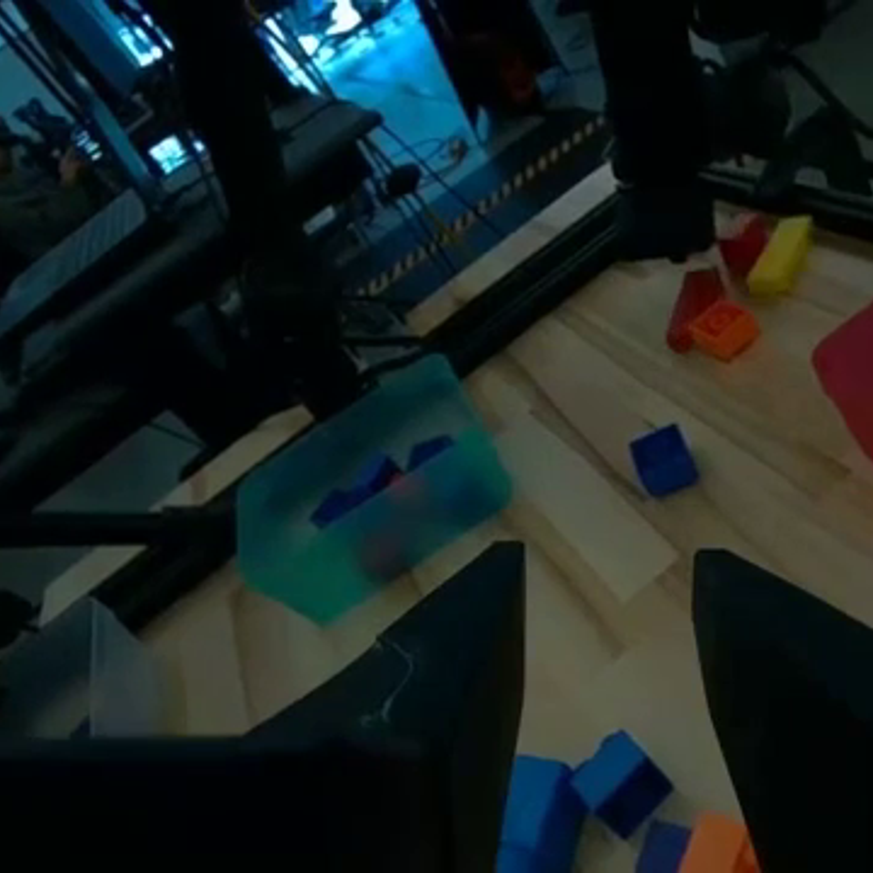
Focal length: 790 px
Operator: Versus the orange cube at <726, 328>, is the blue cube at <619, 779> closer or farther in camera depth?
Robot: closer
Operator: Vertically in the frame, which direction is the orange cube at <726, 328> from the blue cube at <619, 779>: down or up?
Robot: up
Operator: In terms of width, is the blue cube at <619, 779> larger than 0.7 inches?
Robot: yes
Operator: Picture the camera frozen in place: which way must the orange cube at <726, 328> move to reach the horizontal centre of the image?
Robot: left
